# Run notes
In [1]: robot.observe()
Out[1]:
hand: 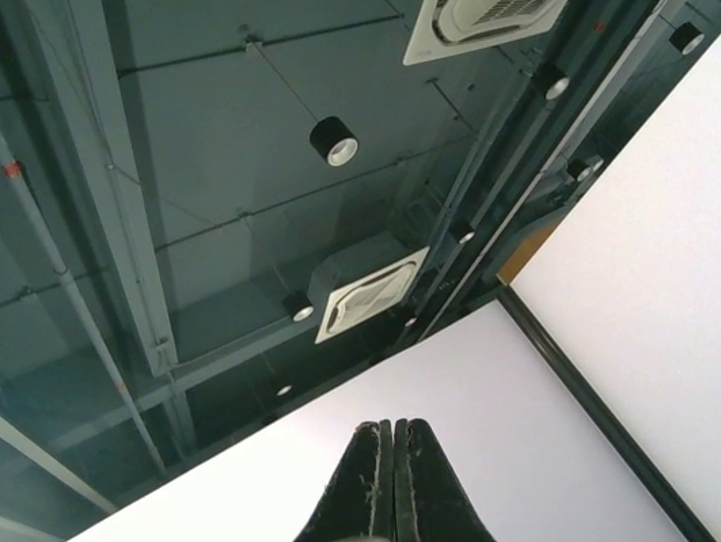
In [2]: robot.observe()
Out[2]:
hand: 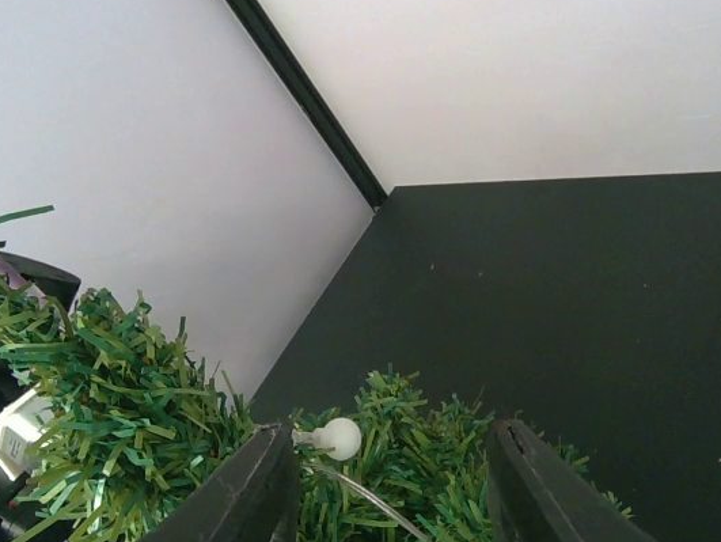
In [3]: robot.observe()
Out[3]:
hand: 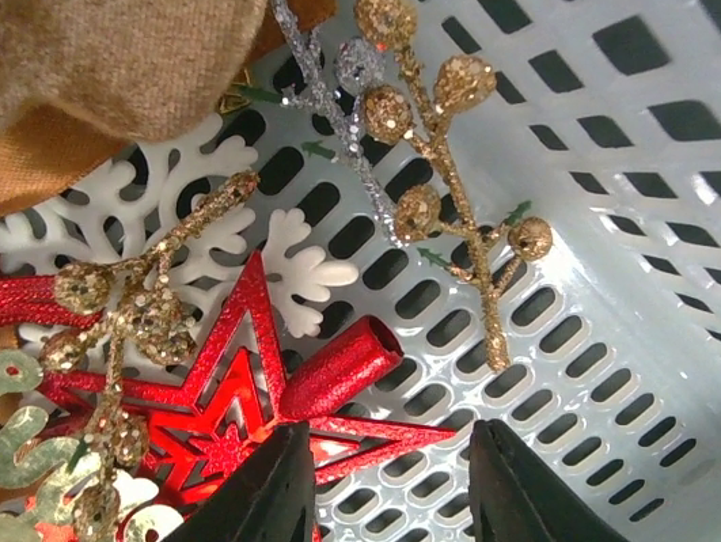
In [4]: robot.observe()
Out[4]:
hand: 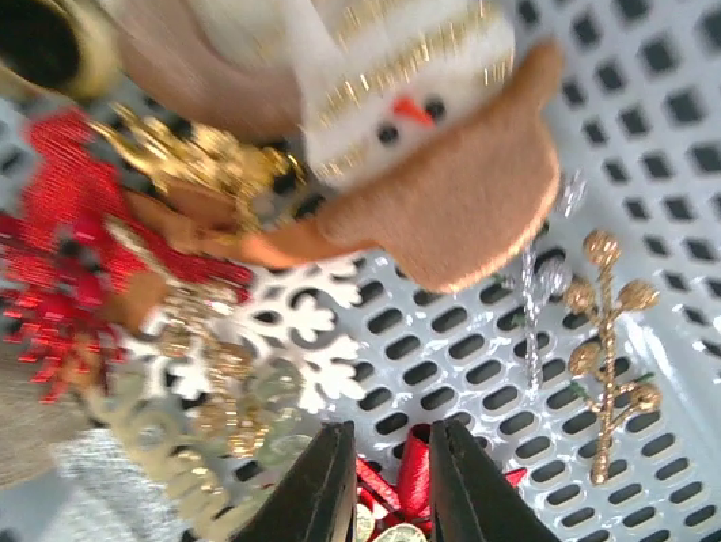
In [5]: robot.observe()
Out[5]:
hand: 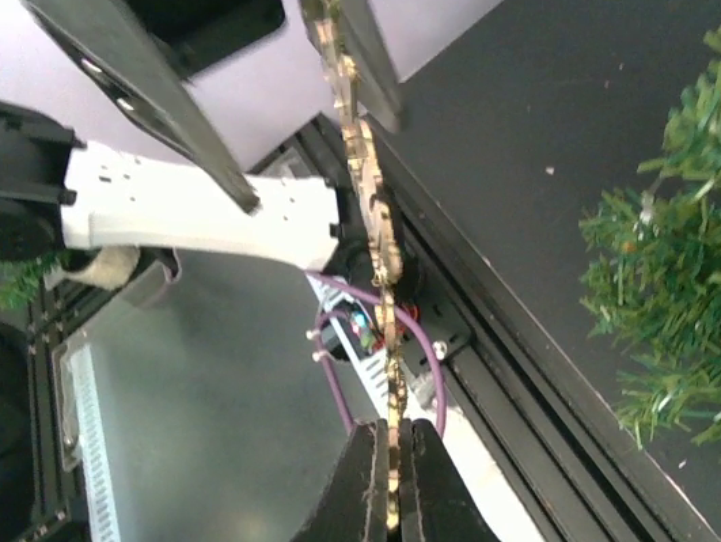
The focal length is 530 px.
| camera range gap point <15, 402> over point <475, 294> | 0.39 m. |
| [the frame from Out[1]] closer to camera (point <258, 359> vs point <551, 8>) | Point <551, 8>. |
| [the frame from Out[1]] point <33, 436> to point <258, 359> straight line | 1.84 m. |
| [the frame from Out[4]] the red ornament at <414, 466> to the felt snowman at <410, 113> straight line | 0.10 m. |
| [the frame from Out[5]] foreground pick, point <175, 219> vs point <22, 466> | Point <175, 219>. |
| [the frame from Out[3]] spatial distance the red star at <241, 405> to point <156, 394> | 0.02 m. |
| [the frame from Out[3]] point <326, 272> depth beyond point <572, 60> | 0.02 m. |
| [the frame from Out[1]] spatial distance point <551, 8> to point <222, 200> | 2.10 m. |
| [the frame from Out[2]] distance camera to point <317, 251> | 0.96 m. |
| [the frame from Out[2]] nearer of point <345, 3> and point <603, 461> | Point <603, 461>. |
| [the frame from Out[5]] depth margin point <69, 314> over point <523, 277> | 0.34 m. |
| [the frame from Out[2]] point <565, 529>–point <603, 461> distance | 0.48 m. |
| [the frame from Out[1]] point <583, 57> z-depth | 3.34 m. |
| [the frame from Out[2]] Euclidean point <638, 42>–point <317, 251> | 0.59 m. |
